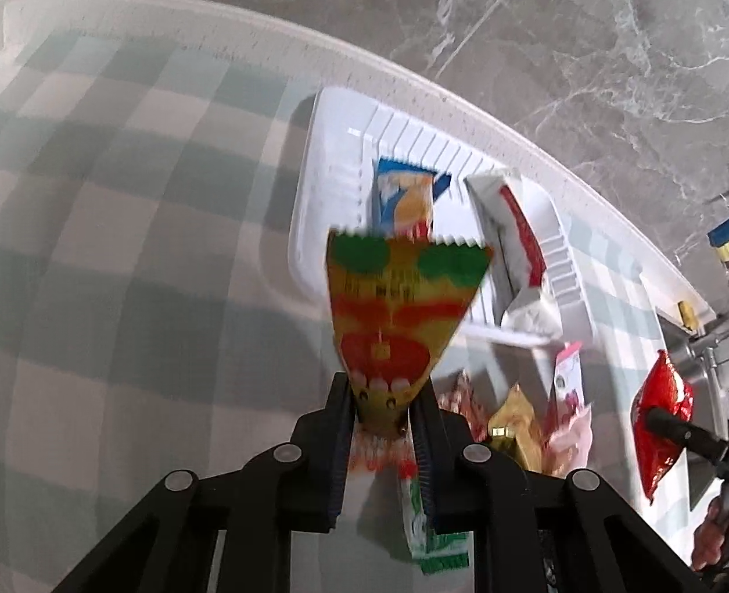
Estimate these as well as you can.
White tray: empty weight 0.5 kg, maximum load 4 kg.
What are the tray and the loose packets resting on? A table with a checked cloth
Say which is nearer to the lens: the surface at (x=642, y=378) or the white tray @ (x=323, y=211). the white tray @ (x=323, y=211)
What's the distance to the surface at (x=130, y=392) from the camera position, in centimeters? roughly 14.9 cm
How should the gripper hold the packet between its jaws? Grip it gently but firmly so that the wrapper doesn't tear or slip and the contents aren't crushed.
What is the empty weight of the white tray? 0.5 kg
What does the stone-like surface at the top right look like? It is grey with thin, pale veins running through it, like marble.
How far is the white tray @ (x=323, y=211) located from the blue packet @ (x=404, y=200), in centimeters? roughly 6.2 cm
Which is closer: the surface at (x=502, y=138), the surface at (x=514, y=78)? the surface at (x=514, y=78)
